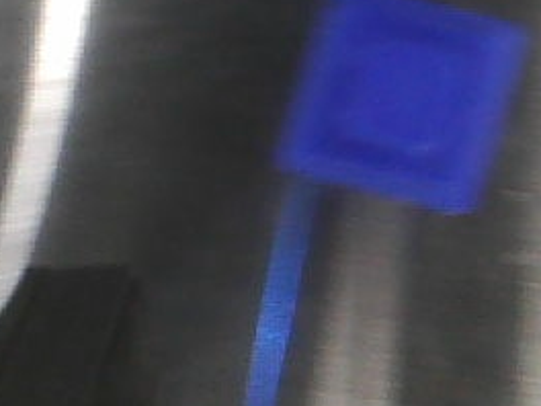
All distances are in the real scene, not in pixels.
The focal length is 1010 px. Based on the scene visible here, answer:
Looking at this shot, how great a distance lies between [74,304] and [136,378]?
12 mm

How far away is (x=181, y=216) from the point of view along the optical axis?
29.0 centimetres

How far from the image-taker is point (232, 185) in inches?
11.36

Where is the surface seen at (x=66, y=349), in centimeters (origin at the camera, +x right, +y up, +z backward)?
(-1.9, -1.4, -10.1)

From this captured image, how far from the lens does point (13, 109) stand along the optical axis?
0.955 feet

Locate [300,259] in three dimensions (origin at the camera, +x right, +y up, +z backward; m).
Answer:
(0.009, -0.016, -0.288)

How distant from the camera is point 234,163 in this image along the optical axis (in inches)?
11.34

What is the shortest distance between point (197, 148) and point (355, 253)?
53 millimetres

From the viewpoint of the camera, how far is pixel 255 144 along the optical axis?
287mm

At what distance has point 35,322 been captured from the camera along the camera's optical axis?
0.105m

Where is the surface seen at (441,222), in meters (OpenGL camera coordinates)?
(0.048, -0.006, -0.286)

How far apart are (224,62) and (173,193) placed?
0.040 m

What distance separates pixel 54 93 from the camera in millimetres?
291

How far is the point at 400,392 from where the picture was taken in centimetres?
29.0

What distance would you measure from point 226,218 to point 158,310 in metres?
0.031

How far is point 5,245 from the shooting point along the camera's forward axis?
0.962 feet

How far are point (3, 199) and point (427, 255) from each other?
0.393 feet

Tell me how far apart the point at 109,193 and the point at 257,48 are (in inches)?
2.29
